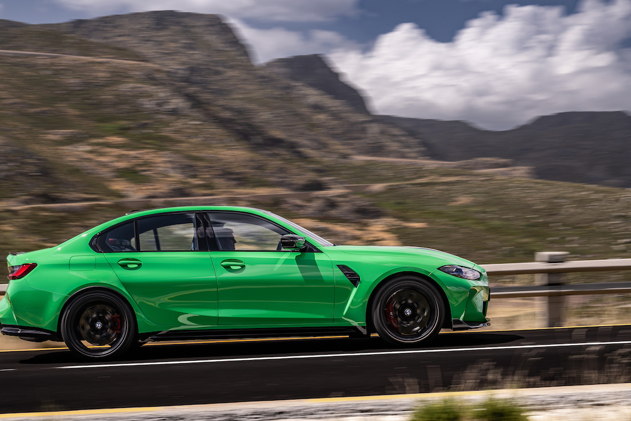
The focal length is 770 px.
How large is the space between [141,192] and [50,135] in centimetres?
1490

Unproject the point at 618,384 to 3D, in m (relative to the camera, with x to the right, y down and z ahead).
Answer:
(2.01, 1.16, 5.27)

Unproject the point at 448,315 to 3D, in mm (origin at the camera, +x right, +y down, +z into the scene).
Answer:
(1298, 1022, 7640)

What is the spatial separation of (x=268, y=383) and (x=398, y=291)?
1.88m

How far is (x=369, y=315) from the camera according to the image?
7.57 metres

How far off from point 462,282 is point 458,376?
4.97 ft

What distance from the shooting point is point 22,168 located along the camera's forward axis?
53008 mm

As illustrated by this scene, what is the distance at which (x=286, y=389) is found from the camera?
607cm

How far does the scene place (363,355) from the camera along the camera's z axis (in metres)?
7.50

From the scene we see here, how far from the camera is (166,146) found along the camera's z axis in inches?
2694

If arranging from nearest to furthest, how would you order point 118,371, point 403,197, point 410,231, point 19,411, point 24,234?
1. point 19,411
2. point 118,371
3. point 24,234
4. point 410,231
5. point 403,197

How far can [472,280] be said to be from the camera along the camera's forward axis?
25.3 feet

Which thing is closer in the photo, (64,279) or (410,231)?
(64,279)

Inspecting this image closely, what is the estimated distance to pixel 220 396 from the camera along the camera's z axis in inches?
231

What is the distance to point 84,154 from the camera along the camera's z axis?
2382 inches

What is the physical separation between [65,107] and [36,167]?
2377 cm

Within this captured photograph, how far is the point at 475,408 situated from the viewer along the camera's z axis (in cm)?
464

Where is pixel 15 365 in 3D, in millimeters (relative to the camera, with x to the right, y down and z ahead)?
(-3023, 1559, 7671)

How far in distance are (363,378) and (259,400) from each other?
1.07 metres

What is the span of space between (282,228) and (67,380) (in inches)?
100.0

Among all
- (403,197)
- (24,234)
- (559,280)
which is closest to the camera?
(559,280)

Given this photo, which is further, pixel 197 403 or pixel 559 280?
pixel 559 280

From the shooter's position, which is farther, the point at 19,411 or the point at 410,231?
the point at 410,231
